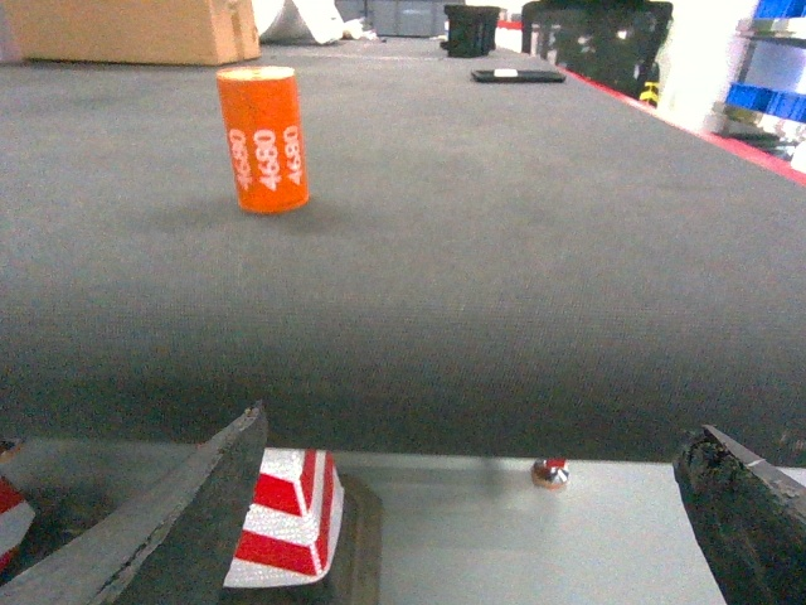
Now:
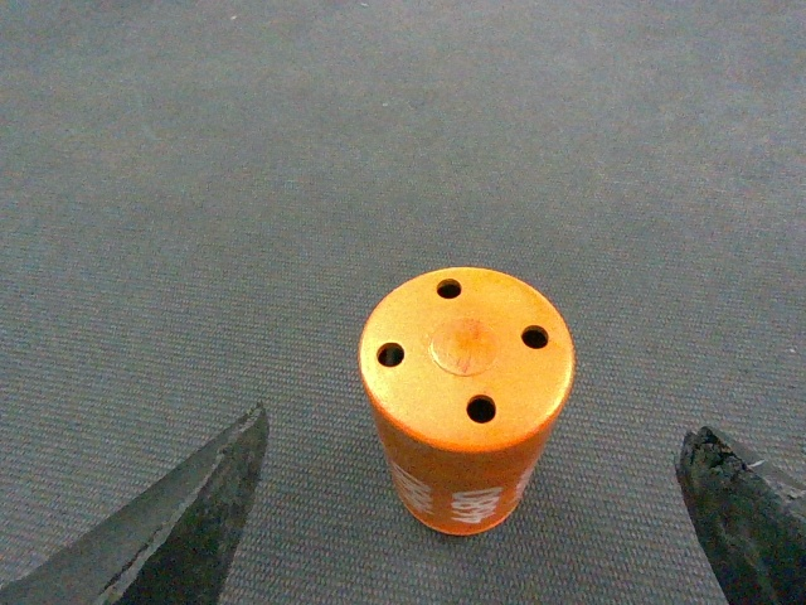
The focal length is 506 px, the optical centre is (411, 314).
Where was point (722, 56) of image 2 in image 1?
[453, 120]
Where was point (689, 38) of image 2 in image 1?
[438, 116]
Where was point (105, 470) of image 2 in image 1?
[63, 213]
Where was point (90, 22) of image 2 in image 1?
[58, 110]
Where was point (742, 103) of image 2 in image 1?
[455, 131]
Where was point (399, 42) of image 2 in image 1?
hidden
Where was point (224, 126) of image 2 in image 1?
[149, 137]
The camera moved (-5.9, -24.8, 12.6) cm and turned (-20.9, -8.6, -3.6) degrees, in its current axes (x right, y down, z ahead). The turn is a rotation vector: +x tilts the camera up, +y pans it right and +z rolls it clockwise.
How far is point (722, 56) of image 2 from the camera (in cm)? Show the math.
Same point in image 1: (453, 120)
Lens distortion: small
Corrected for the turn = (453, 120) rotated by (20.9, 8.6, 3.6) degrees = (576, -144)
Disparity in y = -144 − 56 = -200 px
Pixels from centre = -144 − 314 = -458 px
Depth = (focal length × move down − pixels from centre × move ahead) ÷ disparity = (506 × (-24.8) − (-458) × 12.6) ÷ (-200) = (-12548.8 − (-5770.8)) ÷ (-200) = -6778 ÷ (-200) = 33.9 cm
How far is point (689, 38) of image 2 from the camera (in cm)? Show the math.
Same point in image 1: (438, 116)
Lens distortion: small
Corrected for the turn = (438, 116) rotated by (20.9, 8.6, 3.6) degrees = (557, -150)
Disparity in y = -150 − 38 = -188 px
Pixels from centre = -150 − 314 = -464 px
Depth = (focal length × move down − pixels from centre × move ahead) ÷ disparity = (506 × (-24.8) − (-464) × 12.6) ÷ (-188) = (-12548.8 − (-5846.4)) ÷ (-188) = -6702.4 ÷ (-188) = 35.7 cm
